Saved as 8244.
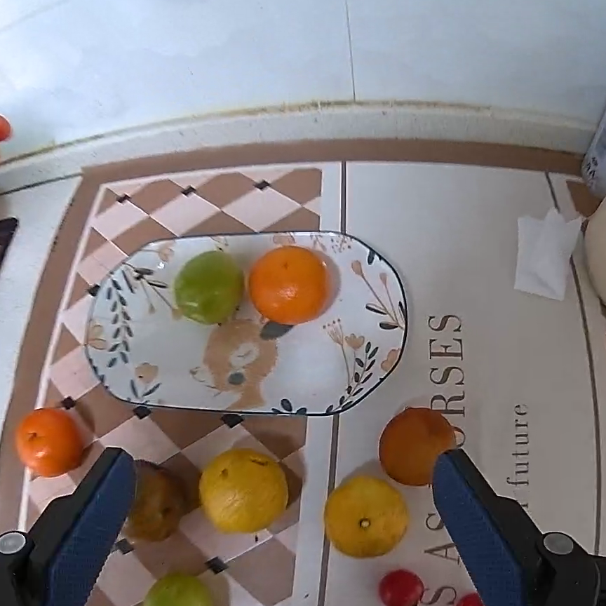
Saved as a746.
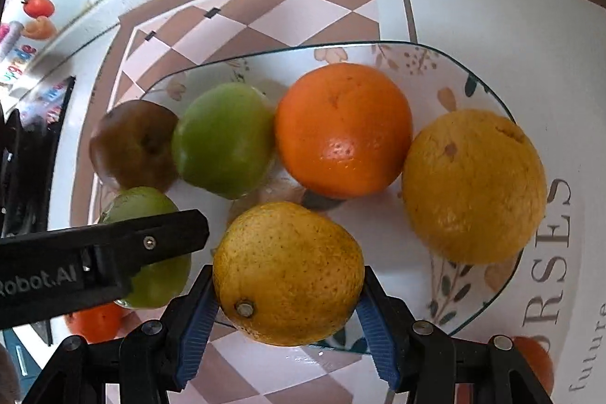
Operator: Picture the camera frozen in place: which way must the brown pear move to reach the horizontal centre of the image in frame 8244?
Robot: right
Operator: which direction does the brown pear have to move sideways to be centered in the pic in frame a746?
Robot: right
